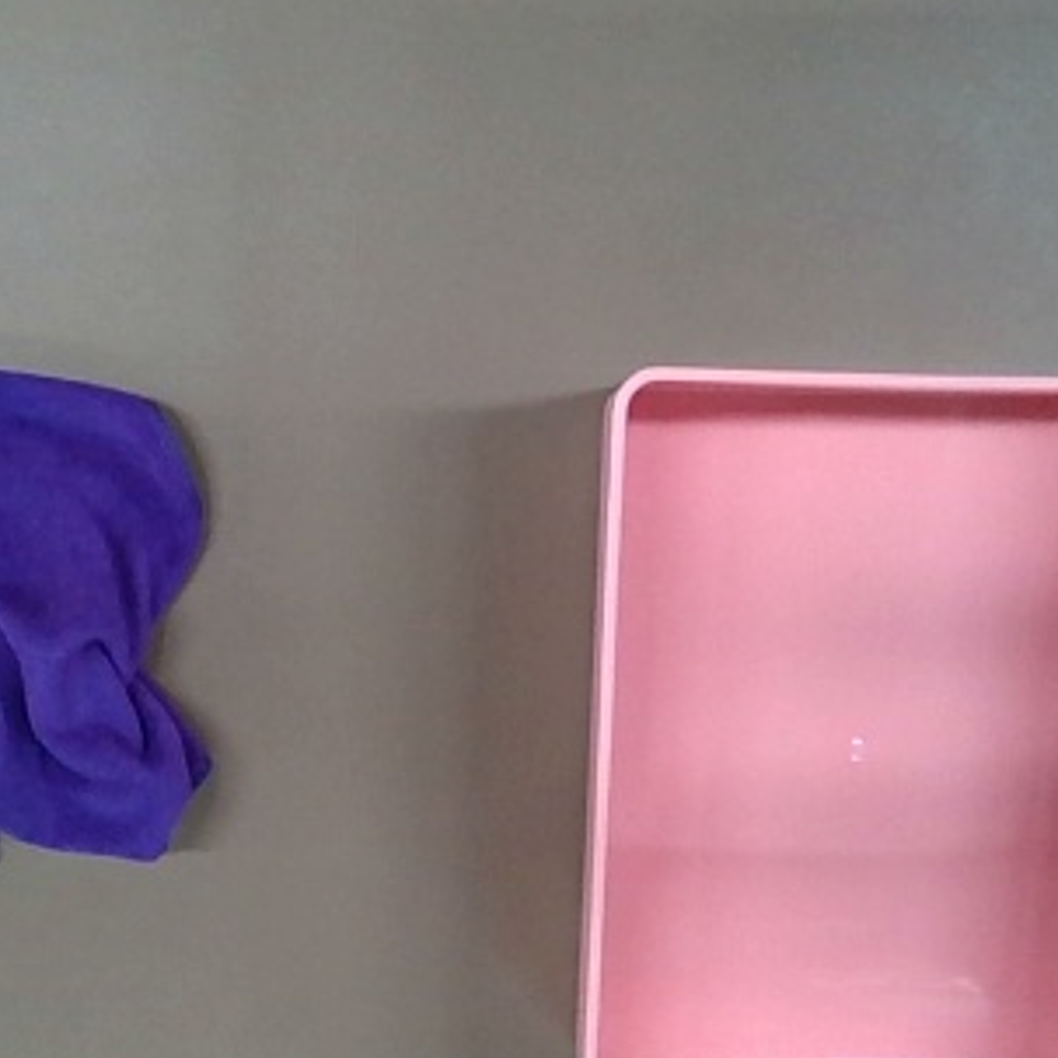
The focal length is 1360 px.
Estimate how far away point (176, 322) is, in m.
0.55
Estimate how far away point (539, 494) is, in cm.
55.5
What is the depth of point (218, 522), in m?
0.56
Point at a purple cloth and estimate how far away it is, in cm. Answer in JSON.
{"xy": [22, 616], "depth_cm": 53.7}
